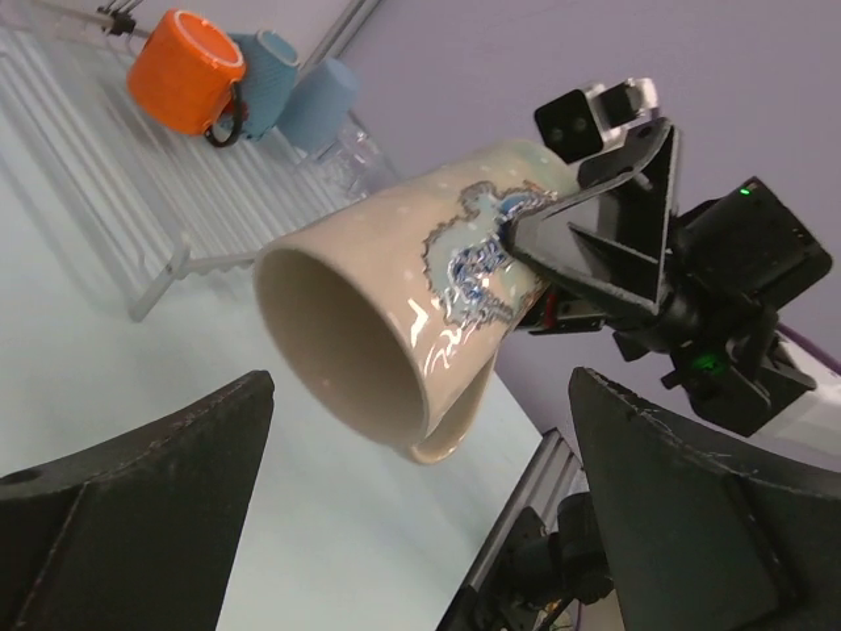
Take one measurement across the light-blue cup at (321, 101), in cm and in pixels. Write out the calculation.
Physical size ~ 11.6 cm
Edge pixels: (297, 146), (341, 64)
Apparent size = sqrt((341 - 297)**2 + (146 - 64)**2) = 93 px
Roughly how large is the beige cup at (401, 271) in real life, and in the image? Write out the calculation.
Physical size ~ 12.2 cm
Edge pixels: (329, 407), (461, 161)
Apparent size = sqrt((461 - 329)**2 + (407 - 161)**2) = 279 px
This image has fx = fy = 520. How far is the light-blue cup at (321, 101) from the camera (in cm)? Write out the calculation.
Distance from the camera = focal length * physical size / apparent size = 520 * 11.6 / 93 = 64.9 cm
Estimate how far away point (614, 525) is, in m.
0.115
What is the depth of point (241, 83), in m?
0.547
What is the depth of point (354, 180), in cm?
63.8
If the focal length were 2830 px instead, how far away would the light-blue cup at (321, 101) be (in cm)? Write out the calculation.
Distance from the camera = focal length * physical size / apparent size = 2830 * 11.6 / 93 = 353.0 cm
